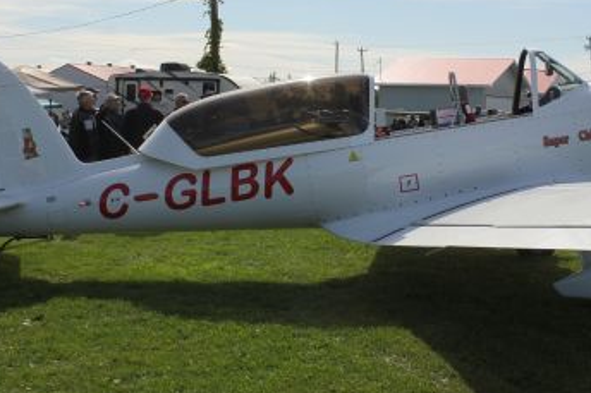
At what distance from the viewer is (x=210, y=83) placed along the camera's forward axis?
72.1 ft

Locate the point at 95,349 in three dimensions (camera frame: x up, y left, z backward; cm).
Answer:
(-102, 134, -539)

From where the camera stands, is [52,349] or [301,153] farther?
[301,153]

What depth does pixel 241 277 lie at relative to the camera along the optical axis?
746 centimetres

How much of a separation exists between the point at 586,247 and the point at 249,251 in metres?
4.47

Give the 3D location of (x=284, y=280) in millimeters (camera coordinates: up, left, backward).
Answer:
(-776, 100, -7359)

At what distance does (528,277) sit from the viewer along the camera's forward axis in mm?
7506

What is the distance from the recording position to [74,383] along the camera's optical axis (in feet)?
15.8

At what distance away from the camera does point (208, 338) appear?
18.3 ft

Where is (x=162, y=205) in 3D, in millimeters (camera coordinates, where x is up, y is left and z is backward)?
(-73, 1157, -6966)

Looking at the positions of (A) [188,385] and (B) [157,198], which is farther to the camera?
(B) [157,198]

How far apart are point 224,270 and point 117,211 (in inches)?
49.2

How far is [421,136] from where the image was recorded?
278 inches

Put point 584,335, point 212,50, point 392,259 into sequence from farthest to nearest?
1. point 212,50
2. point 392,259
3. point 584,335

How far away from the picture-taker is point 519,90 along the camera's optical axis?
302 inches

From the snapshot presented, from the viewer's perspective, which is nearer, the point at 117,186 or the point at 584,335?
the point at 584,335

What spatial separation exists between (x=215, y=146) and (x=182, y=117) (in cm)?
44

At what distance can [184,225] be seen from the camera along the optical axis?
7.04 meters

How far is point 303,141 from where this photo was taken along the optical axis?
22.7 feet

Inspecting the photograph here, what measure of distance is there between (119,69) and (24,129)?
220 ft

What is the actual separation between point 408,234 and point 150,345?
2.18 meters

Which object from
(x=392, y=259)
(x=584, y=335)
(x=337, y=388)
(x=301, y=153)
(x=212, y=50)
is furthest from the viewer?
(x=212, y=50)

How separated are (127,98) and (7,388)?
1822cm
